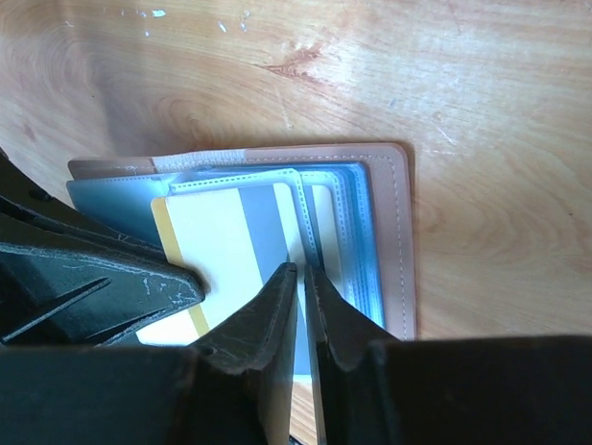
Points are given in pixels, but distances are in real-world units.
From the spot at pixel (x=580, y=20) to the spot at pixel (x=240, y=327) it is 9.9cm.
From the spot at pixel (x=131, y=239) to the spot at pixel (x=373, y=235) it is 9.9cm.
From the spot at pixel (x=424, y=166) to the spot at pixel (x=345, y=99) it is 3.3cm.
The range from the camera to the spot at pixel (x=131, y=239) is 17.0cm.
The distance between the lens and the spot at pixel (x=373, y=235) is 14.1cm.
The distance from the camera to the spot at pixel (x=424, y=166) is 12.3cm.
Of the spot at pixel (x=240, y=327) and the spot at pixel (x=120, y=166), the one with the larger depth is the spot at pixel (x=120, y=166).
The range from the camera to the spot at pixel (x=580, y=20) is 8.7cm.
